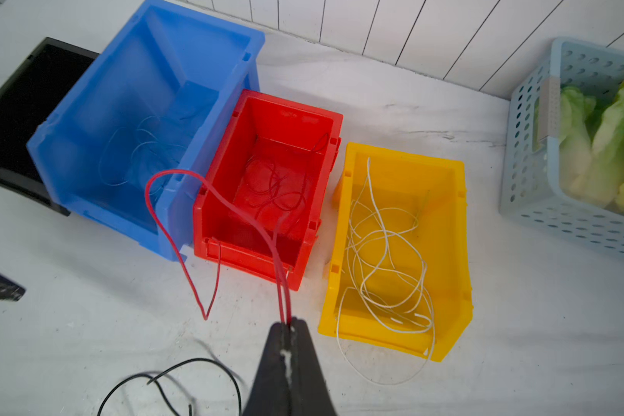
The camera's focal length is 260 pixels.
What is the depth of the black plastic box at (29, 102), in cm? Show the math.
True size ≈ 17.7 cm
Edges: (14, 191), (40, 43)
Size in pixels = √((40 - 14)² + (191 - 43)²) = 150 px
Depth = focal length × true size / size in pixels = 260 × 17.7 / 150 = 30.7 cm
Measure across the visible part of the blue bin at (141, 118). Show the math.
True size ≈ 24.3 cm
Edges: (92, 219), (195, 11)
Size in pixels = √((195 - 92)² + (219 - 11)²) = 232 px
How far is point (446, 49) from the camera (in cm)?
37.9
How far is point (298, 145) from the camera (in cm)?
35.5
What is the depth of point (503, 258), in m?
0.31
